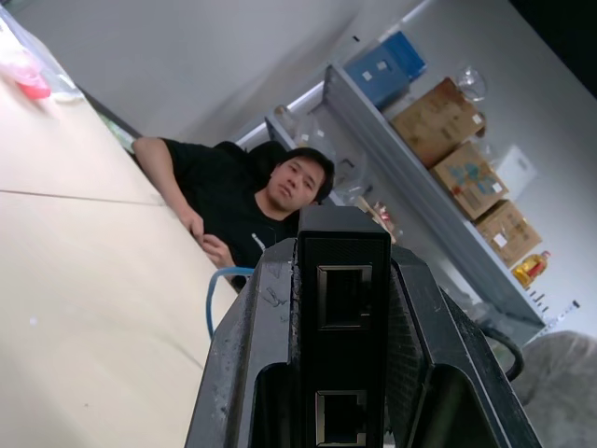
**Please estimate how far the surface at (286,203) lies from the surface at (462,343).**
113.0 centimeters

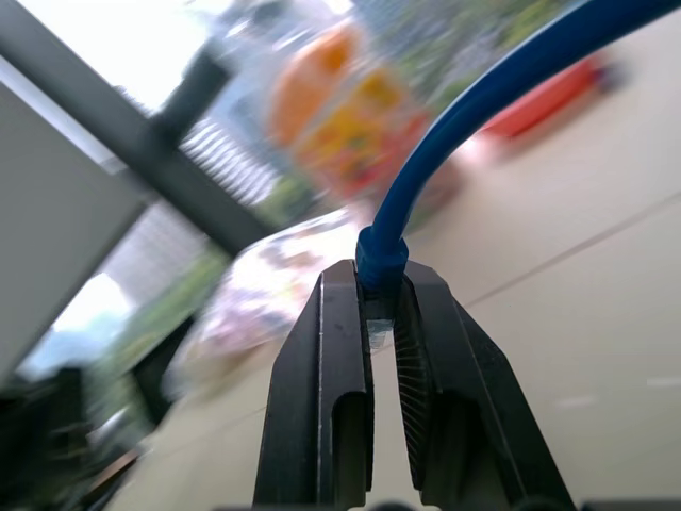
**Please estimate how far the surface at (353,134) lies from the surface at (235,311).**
27.4 centimeters

